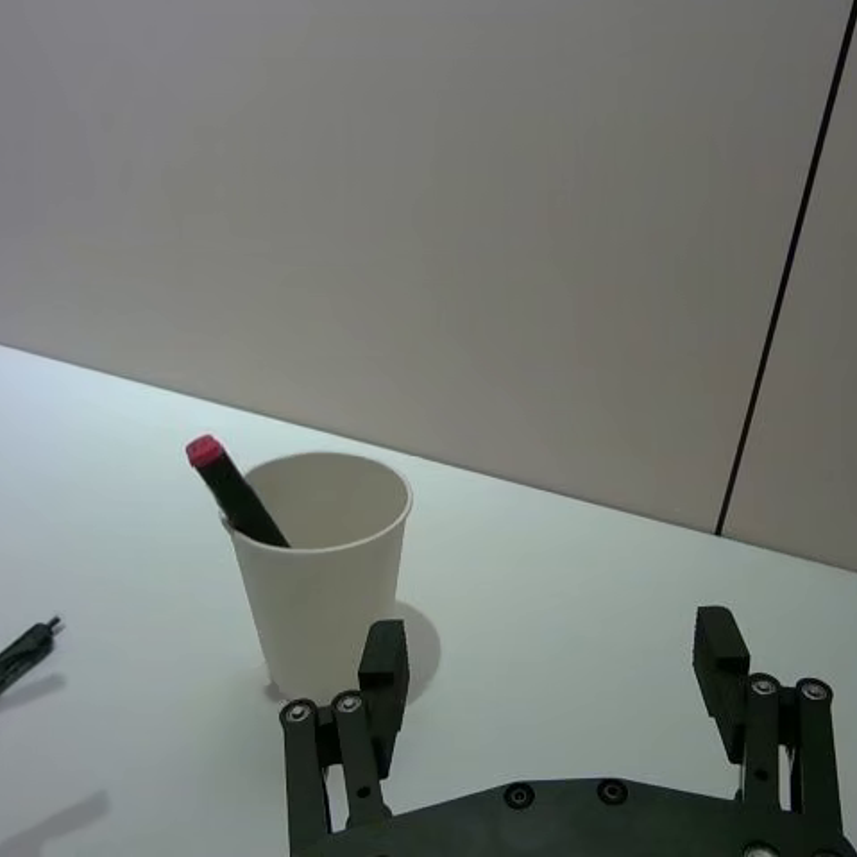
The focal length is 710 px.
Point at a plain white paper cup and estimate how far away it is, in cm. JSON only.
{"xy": [340, 507], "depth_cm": 38.5}
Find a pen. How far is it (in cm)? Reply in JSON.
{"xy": [237, 498], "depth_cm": 30.7}
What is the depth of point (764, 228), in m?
0.436
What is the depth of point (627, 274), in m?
0.477
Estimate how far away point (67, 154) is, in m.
0.563
